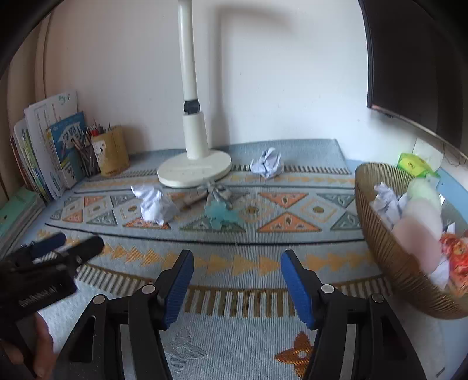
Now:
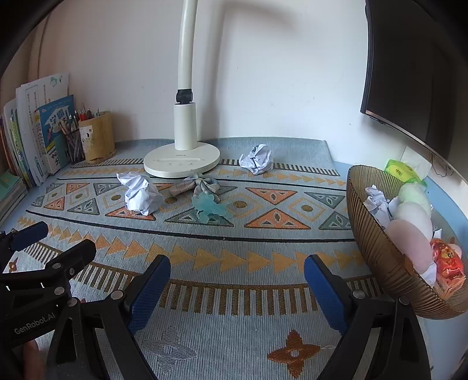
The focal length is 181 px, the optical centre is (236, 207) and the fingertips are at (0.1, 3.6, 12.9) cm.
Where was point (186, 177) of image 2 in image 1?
[199, 186]
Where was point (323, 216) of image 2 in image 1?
[335, 217]
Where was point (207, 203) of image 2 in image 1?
[219, 211]
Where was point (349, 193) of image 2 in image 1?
[356, 193]
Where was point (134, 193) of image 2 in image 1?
[149, 204]
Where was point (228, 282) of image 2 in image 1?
[239, 285]
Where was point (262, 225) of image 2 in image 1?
[273, 229]
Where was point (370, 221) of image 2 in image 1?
[376, 221]
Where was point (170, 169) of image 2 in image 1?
[183, 178]
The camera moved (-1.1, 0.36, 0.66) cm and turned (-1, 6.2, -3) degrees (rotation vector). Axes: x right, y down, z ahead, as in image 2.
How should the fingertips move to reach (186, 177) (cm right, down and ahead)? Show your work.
Same point in image 1: (199, 186)
Lens distortion: small
With the camera's turn undone = (199, 186) rotated by (1, -6.2, 3) degrees = (179, 180)
Parallax in x = 179 - 186 = -7 px, too small to triangulate
Estimated depth ≈ 30.1 cm
Right of the camera ≈ -8.5 cm
Down from the camera ≈ -5.1 cm
From the fingertips = (right, down, depth) - fingertips = (-8.5, -5.1, 30.1) - (0.1, 3.6, 12.9) = (-8.6, -8.7, 17.2) cm
Would closing now pinch that exact spot? no
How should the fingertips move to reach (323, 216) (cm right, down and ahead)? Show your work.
Same point in image 1: (335, 217)
Lens distortion: too large to triangulate
Estimated depth ≈ 24.2 cm
Right of the camera ≈ 12.8 cm
Down from the camera ≈ 1.3 cm
From the fingertips = (right, down, depth) - fingertips = (12.8, 1.3, 24.2) - (0.1, 3.6, 12.9) = (12.7, -2.3, 11.3) cm
Would closing now pinch that exact spot? no
